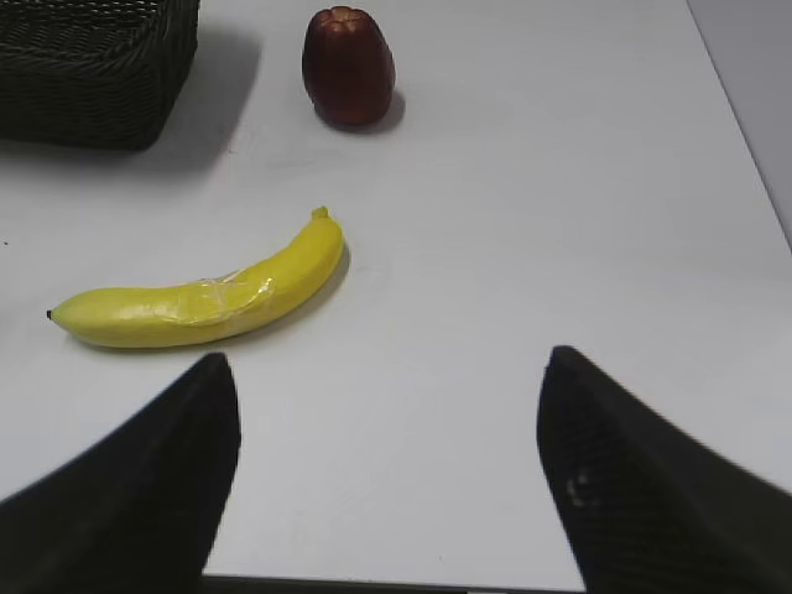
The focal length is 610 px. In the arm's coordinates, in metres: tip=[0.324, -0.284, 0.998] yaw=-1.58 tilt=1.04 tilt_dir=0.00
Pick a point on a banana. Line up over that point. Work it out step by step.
Banana: at (204, 309)
Spot straight below the gripper: (392, 582)
Gap right in the picture ~ -0.104 m
Gap up in the picture ~ 0.137 m
Picture right, in the arm's axes = (cos(yaw), sin(yaw)) = (cos(-1.58), sin(-1.58)) = (-0.009, -1.000)
Picture up, in the arm's axes = (-sin(yaw), cos(yaw)) = (1.000, -0.009)
Move = gap right * picture right + gap up * picture up = -0.104 * (-0.009, -1.000) + 0.137 * (1.000, -0.009) = (0.138, 0.103) m
New position = tip + move = (0.324, -0.284) + (0.138, 0.103) = (0.462, -0.181) m
Distance to move = sqrt(0.138**2 + 0.103**2) = 0.172 m
Already lined up (within 0.02 m)? 0.172 >= 0.02, so no
